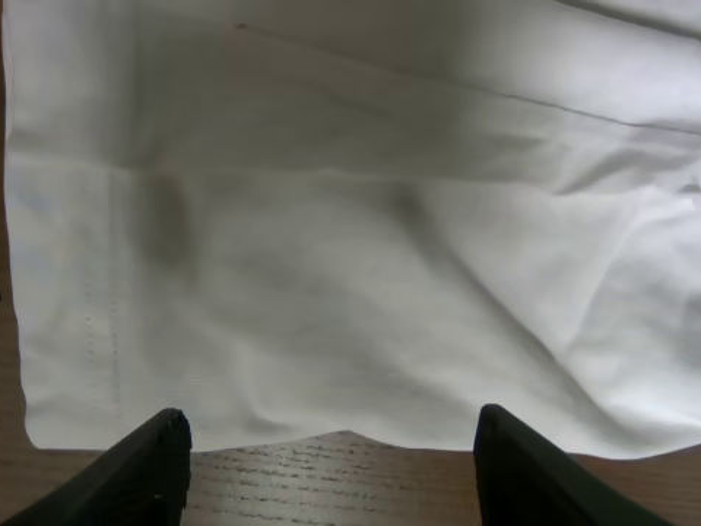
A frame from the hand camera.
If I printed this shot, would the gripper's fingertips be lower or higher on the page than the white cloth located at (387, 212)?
In the shot, the gripper's fingertips appear lower than the white cloth located at (387, 212).
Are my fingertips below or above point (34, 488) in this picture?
The fingertips appear above point (34, 488) in the picture.
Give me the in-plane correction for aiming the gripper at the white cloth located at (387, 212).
Getting the TCP in line with the white cloth takes 1.9 cm to the right and 2.6 cm up.
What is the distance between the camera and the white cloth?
The picture puts the white cloth at a depth of 13.4 cm.
